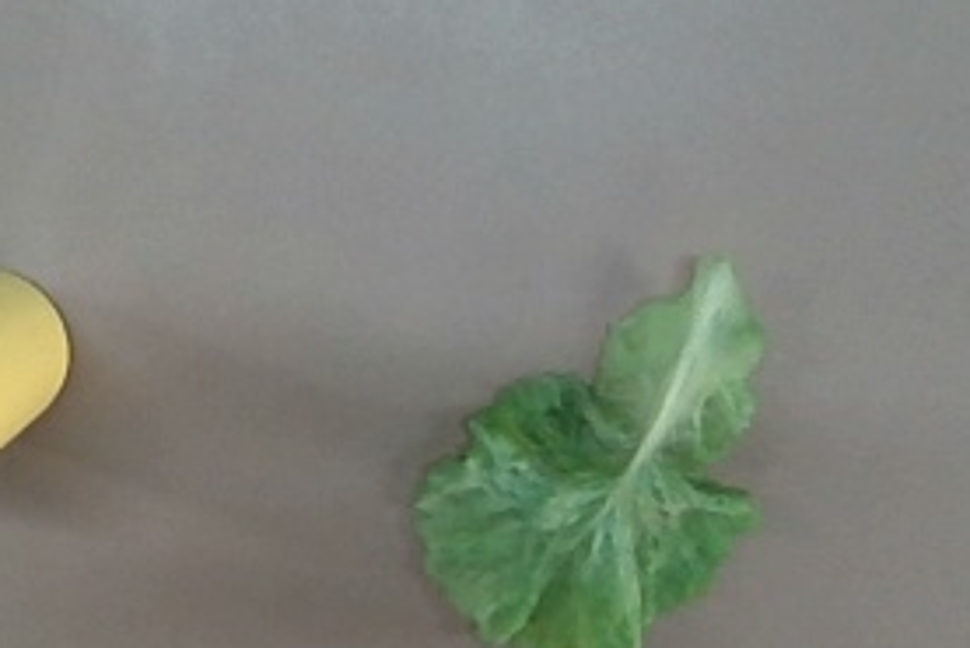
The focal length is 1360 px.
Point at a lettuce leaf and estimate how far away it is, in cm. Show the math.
Position in the image: (576, 523)
Endpoints: (466, 613), (755, 369)
Apparent size = √((755 − 466)² + (613 − 369)²) = 378 px
Actual size ≈ 14.5 cm
Distance from the camera = focal length × actual size ÷ apparent size = 1360 × 14.5 ÷ 378 = 52.2 cm
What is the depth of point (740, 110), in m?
0.49
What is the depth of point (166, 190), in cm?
51.4
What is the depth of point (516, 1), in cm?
48.9
